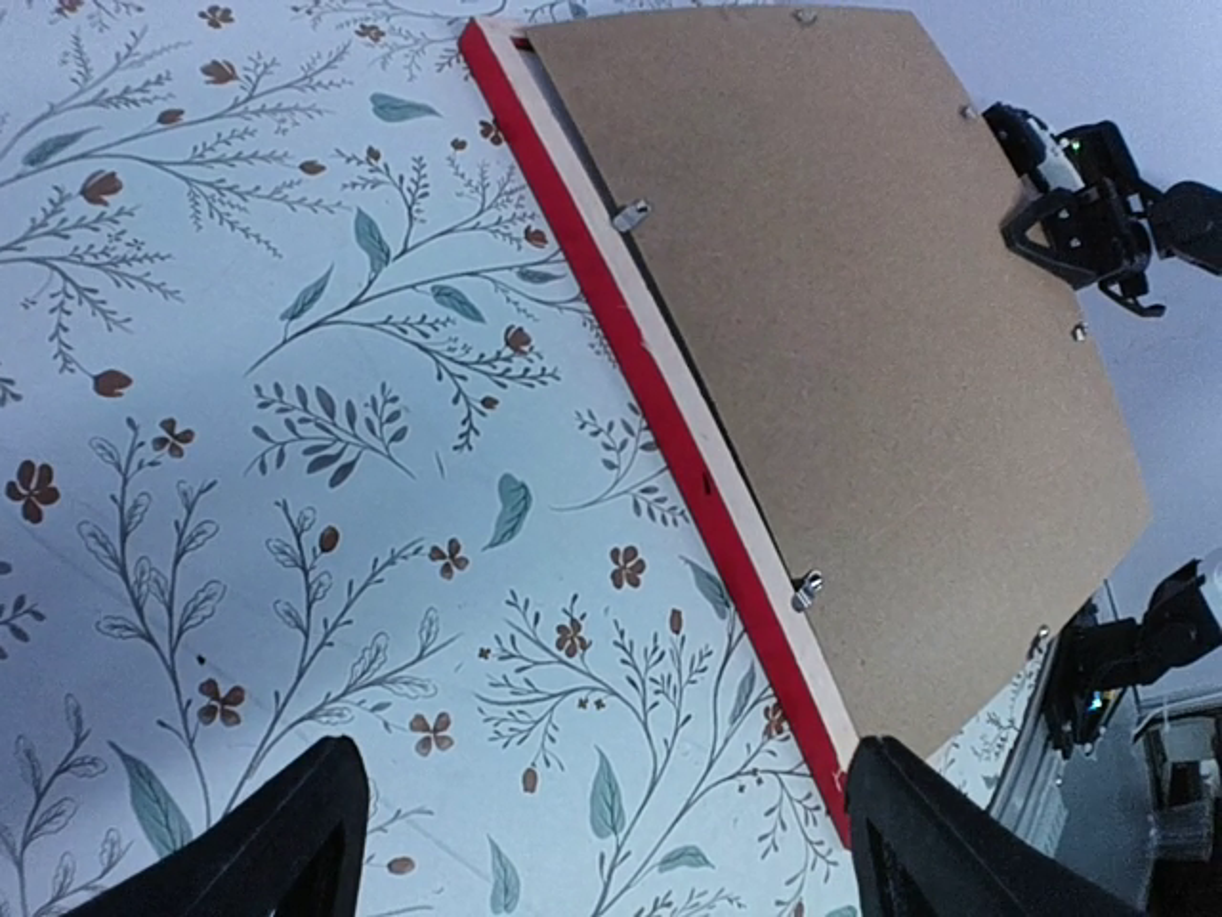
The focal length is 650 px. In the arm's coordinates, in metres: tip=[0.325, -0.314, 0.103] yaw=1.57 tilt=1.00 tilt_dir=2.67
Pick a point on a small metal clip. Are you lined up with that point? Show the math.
Small metal clip: pixel (631, 218)
Spot straight below the gripper: (409, 742)
Gap right in the picture ≈ 0.064 m
Gap up in the picture ≈ 0.203 m
Picture right, in the arm's axes = (cos(yaw), sin(yaw)) = (cos(1.57), sin(1.57)) = (0.001, 1.000)
Picture up, in the arm's axes = (-sin(yaw), cos(yaw)) = (-1.000, 0.001)
Move = gap right × picture right + gap up × picture up = 0.064 × (0.001, 1.000) + 0.203 × (-1.000, 0.001) = (-0.203, 0.064) m
Target = tip + move = (0.325, -0.314) + (-0.203, 0.064) = (0.122, -0.250) m
Length of the move = √((-0.203)² + 0.064²) = 0.213 m
Lined up (within 0.02 m)? 0.213 ≥ 0.02, so no
